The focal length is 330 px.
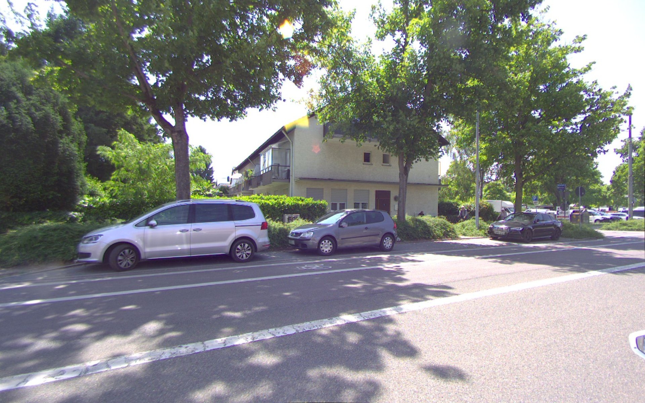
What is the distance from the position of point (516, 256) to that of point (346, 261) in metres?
5.35

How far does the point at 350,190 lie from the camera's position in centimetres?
2379

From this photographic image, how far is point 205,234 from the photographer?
8.80 metres

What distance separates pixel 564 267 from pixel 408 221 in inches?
331

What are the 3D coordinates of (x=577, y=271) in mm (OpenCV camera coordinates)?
(5753, 1475, 7532)

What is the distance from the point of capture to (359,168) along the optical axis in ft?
79.0

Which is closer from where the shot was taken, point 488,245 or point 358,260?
point 358,260

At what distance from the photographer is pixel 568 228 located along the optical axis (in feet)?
66.1

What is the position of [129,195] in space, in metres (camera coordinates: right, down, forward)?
(-8.14, -0.32, 13.80)

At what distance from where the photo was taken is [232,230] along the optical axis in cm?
917

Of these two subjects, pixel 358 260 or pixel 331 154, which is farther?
pixel 331 154

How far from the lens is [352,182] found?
941 inches

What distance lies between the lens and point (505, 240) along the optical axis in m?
15.7

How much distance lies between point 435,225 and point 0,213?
57.9ft

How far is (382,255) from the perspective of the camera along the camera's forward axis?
10315 millimetres

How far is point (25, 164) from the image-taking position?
37.7 ft

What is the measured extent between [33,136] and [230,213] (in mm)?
8272

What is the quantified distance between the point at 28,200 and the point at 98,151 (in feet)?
11.3

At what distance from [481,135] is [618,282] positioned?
1702 cm

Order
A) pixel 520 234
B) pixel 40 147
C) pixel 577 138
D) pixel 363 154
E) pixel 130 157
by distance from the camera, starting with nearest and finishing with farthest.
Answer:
1. pixel 40 147
2. pixel 130 157
3. pixel 520 234
4. pixel 577 138
5. pixel 363 154

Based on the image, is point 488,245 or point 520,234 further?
point 520,234

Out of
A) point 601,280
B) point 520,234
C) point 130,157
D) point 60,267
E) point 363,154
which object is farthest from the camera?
point 363,154

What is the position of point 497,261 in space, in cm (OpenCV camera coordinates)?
(473, 151, 907)
